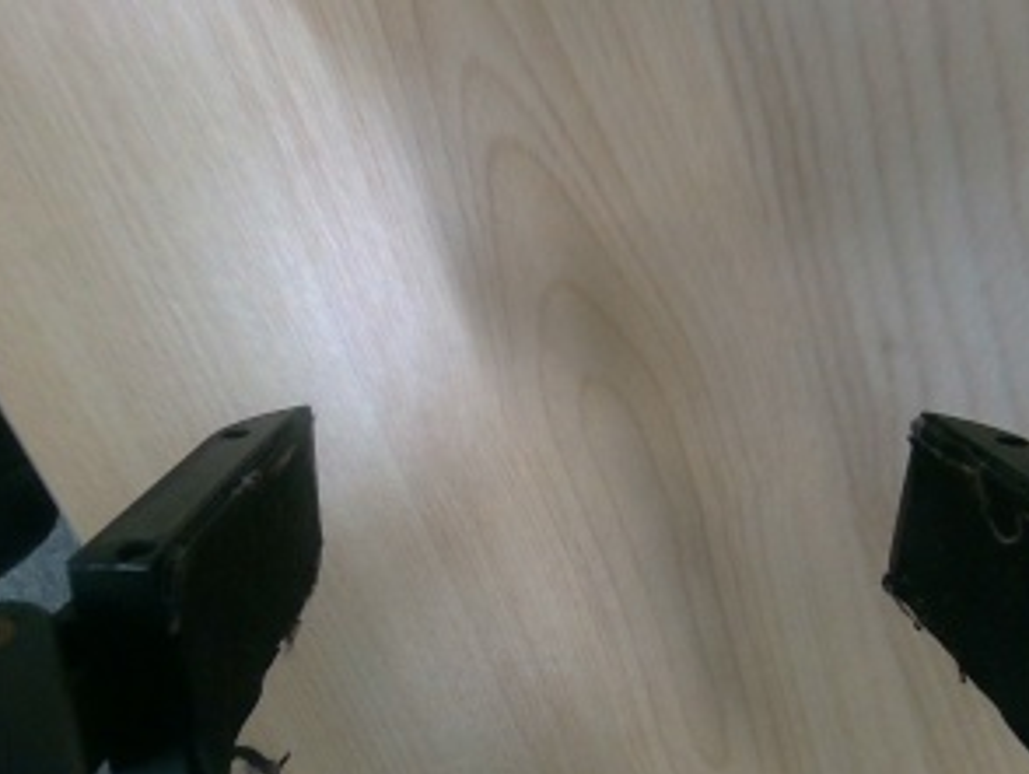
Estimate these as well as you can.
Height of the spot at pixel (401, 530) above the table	0 mm
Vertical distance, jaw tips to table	51 mm
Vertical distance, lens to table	157 mm
